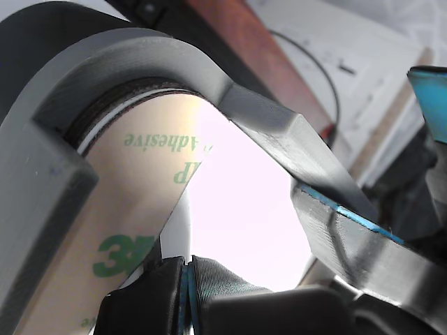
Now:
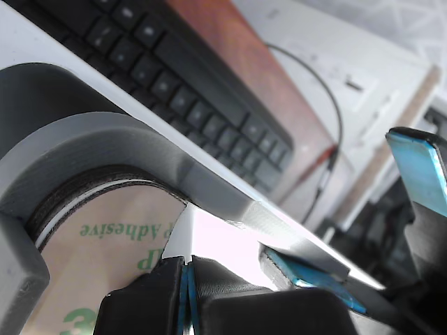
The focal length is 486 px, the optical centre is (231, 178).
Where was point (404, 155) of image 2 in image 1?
[427, 90]
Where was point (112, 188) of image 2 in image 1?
[159, 94]
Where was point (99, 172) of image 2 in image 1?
[144, 81]
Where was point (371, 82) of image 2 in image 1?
[362, 65]
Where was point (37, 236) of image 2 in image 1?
[78, 144]
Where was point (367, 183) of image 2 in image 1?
[363, 165]
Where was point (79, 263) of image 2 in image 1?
[121, 178]
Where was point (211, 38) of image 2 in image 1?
[211, 16]
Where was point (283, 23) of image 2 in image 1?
[275, 9]
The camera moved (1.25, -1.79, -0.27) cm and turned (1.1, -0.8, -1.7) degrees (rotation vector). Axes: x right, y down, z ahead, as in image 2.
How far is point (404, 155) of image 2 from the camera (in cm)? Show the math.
Same point in image 1: (427, 90)
Lens distortion: too large to triangulate
Depth ~ 15.7 cm
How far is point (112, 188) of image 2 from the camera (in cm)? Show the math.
Same point in image 1: (159, 94)
Lens distortion: small
With the camera's turn undone = (159, 94) rotated by (-1.1, 0.8, 1.7) degrees = (169, 102)
Shift in y = 102 - 188 = -86 px
Pixels from centre = 102 - 178 = -76 px
Depth = (focal length * move down - pixels from centre * move ahead) / shift = (486 * (-1.79) - (-76) * (-0.27)) / (-86) = (-869.94 - 20.52) / (-86) = -890.46 / (-86) = 10.4 cm
